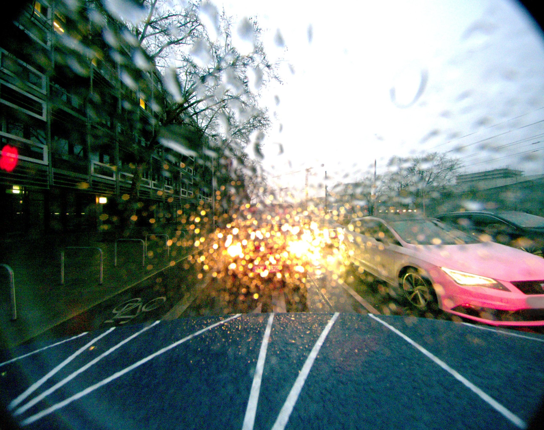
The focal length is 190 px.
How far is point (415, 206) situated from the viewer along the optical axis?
7371cm

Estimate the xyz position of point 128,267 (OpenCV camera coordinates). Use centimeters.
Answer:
(-479, 167, 632)

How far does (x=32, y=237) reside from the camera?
12577 millimetres

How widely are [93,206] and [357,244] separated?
20285 mm

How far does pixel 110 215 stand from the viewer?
23268mm

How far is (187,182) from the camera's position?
30.9m

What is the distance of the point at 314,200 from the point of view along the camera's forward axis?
43.0 meters

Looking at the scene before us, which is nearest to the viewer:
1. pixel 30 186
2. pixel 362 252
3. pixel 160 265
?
pixel 362 252

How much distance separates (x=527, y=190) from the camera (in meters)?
30.7

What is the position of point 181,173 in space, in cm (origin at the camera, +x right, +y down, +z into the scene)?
(-1374, -655, 2867)

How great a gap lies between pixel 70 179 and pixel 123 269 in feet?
37.8

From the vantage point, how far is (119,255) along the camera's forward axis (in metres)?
8.08

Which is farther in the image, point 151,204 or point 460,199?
point 460,199

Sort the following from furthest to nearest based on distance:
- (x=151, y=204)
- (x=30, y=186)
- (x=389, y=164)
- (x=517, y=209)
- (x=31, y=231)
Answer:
(x=389, y=164) → (x=517, y=209) → (x=151, y=204) → (x=31, y=231) → (x=30, y=186)

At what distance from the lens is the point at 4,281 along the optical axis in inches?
191

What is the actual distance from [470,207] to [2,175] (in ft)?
206

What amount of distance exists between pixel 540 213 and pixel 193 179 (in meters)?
55.3

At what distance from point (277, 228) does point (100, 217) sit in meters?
18.3

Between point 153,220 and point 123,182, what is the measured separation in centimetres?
744

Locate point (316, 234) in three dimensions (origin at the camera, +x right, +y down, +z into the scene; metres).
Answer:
(2.26, 0.90, 9.93)

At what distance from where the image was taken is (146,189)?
20223 mm

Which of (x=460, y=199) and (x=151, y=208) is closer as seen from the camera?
(x=151, y=208)

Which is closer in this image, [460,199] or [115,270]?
[115,270]
